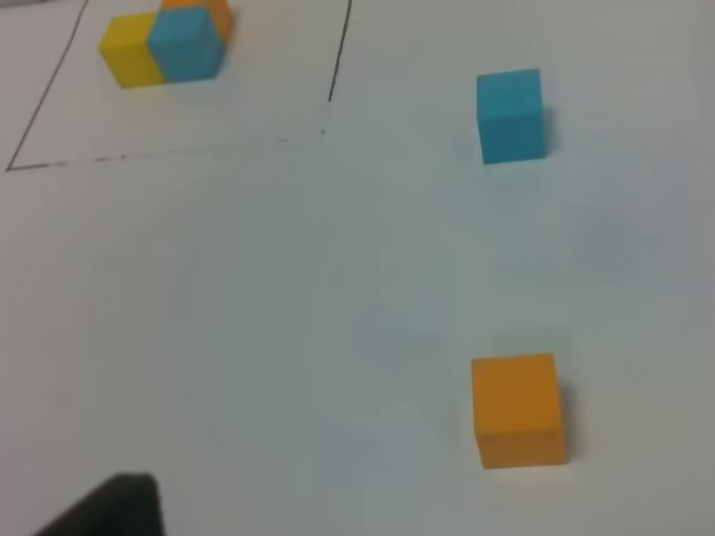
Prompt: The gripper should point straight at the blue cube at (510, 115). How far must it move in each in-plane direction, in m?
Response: right 0.061 meters / up 0.005 meters

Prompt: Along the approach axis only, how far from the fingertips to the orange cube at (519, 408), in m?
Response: 0.211 meters

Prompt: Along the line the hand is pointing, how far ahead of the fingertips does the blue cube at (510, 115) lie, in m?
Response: 0.379 meters

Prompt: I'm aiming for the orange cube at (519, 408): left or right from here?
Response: right

